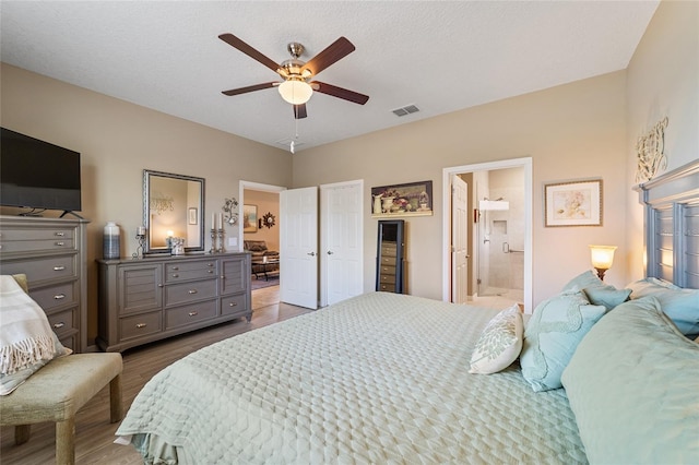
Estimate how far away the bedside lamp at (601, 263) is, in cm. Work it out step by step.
Endpoints: (602, 245), (602, 281)
True span ≈ 30.2 cm
Span in pixels = 281 - 245 = 36 px
Focal length ≈ 270 px
Depth = focal length · true span / span in pixels = 270 · 30.2 / 36 = 226.5 cm
